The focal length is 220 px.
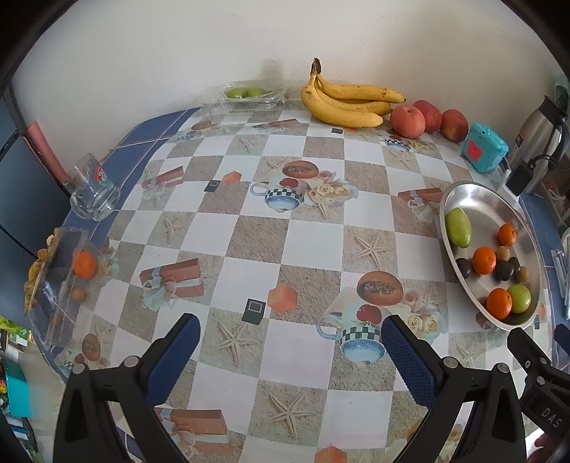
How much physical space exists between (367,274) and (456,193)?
0.195 metres

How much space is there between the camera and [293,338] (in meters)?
0.198

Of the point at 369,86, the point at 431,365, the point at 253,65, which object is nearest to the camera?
the point at 431,365

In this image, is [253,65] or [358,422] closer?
[358,422]

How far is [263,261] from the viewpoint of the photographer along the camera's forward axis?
241 mm

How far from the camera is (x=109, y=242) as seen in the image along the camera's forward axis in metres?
0.275

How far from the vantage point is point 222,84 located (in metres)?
0.425

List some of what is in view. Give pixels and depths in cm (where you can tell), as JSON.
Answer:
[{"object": "desk", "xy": [285, 232], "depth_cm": 25.9}, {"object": "patterned tablecloth", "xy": [257, 232], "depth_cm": 26.1}, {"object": "glass", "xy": [93, 189]}, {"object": "round silver metal dish", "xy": [450, 203], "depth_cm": 24.2}]

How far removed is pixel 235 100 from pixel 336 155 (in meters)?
0.245

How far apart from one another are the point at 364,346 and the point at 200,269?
0.651 ft

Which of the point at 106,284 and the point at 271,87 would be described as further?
the point at 271,87

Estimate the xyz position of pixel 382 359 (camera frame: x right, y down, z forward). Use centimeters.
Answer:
(9.1, 10.5, 18.1)

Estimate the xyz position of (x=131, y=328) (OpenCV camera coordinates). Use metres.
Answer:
(-0.194, 0.097, 0.207)

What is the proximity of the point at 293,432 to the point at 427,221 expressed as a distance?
0.295m

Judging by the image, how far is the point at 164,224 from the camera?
0.279 metres

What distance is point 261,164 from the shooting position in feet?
1.055

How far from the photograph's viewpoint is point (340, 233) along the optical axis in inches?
9.94

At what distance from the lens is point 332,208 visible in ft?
0.890
